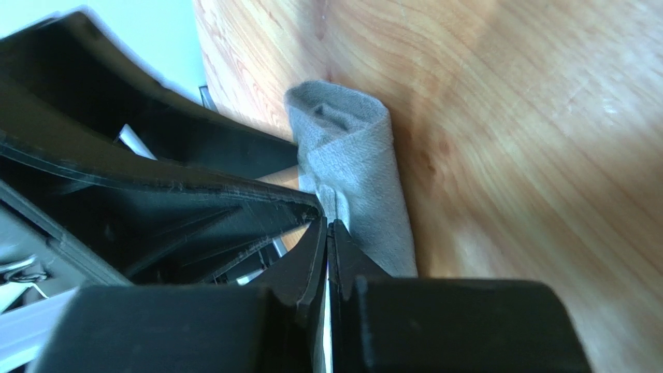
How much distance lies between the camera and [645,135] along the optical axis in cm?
6.4

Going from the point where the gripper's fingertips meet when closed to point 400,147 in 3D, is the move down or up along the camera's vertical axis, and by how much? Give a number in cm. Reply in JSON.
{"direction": "up", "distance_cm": 3.2}

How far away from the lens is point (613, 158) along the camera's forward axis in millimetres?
70

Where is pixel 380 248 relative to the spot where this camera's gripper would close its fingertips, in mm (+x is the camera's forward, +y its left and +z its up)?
(-15, -22, -8)

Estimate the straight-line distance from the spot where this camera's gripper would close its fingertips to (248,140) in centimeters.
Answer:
5.7

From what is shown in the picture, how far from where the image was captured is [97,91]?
0.474 feet

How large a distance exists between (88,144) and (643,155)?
0.472 feet

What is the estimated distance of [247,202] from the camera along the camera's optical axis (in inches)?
5.02

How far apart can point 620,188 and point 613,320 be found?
3.4cm

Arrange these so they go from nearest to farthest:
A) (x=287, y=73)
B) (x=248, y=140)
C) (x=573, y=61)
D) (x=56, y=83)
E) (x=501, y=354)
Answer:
(x=501, y=354) → (x=573, y=61) → (x=56, y=83) → (x=248, y=140) → (x=287, y=73)

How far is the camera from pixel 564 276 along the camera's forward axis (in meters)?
0.088

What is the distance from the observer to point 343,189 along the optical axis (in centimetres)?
13.3

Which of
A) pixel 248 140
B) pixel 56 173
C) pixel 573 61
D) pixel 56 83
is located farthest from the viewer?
pixel 248 140

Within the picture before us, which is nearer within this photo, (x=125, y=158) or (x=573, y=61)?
(x=573, y=61)

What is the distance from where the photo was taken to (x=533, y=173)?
8.6cm

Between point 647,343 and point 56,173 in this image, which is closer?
point 647,343

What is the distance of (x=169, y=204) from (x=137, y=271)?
0.100 feet

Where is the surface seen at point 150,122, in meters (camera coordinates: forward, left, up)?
(0.154, 0.082, 0.030)

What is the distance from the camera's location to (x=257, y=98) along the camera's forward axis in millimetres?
296

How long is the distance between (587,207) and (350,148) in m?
0.073

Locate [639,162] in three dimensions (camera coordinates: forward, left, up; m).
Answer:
(0.066, -0.062, 0.004)

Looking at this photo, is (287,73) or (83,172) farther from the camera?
(287,73)

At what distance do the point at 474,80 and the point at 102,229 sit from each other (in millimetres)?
133

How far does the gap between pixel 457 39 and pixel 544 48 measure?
25 millimetres

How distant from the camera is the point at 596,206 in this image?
7.5 cm

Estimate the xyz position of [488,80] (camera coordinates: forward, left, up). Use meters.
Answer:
(0.090, -0.044, 0.029)

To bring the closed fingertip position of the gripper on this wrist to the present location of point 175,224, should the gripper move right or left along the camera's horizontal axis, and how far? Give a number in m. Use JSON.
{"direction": "left", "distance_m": 0.058}
